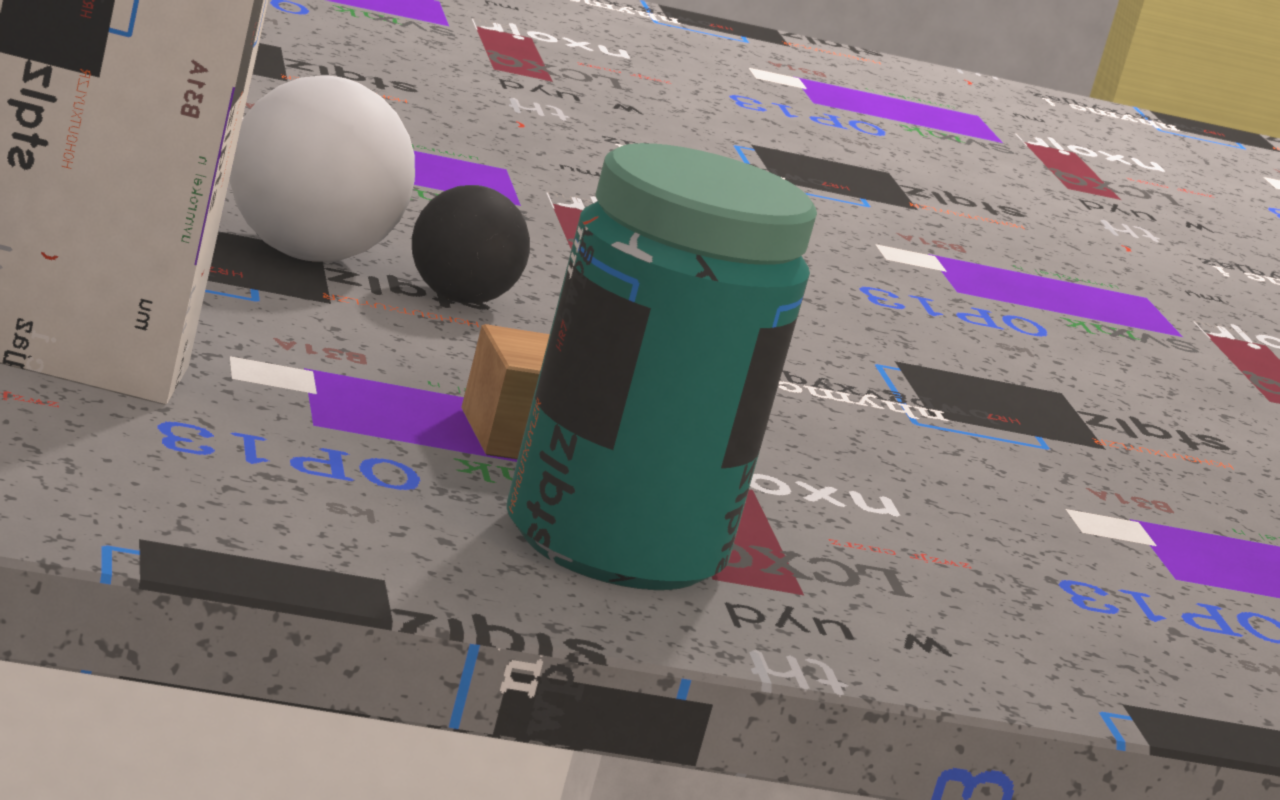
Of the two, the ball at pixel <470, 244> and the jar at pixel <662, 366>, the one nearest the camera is the jar.
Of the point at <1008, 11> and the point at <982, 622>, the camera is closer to the point at <982, 622>.
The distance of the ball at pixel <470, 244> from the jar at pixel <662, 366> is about 23.2 cm.
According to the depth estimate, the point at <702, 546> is 91.6 cm from the camera.
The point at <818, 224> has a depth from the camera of 136.3 cm.
